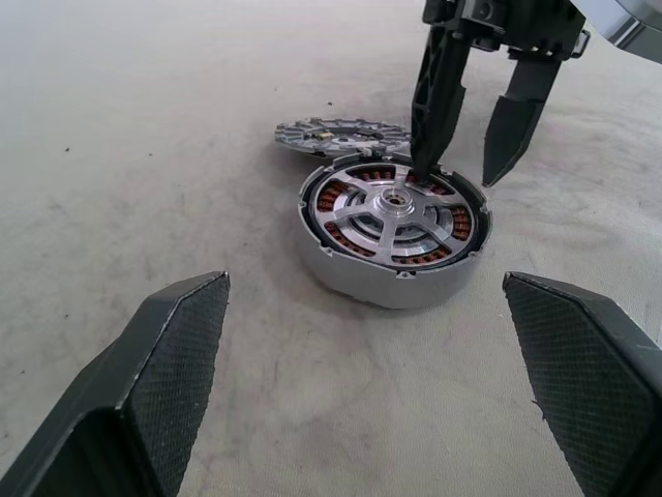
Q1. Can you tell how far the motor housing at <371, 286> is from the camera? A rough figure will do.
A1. 18 centimetres

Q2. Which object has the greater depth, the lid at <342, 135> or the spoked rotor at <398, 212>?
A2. the lid

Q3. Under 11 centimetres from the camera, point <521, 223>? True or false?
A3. false

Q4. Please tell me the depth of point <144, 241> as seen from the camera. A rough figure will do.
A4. 22 centimetres

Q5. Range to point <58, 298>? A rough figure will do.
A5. 19 centimetres

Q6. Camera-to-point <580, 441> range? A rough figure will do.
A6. 7 centimetres

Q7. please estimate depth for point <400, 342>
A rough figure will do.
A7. 18 centimetres

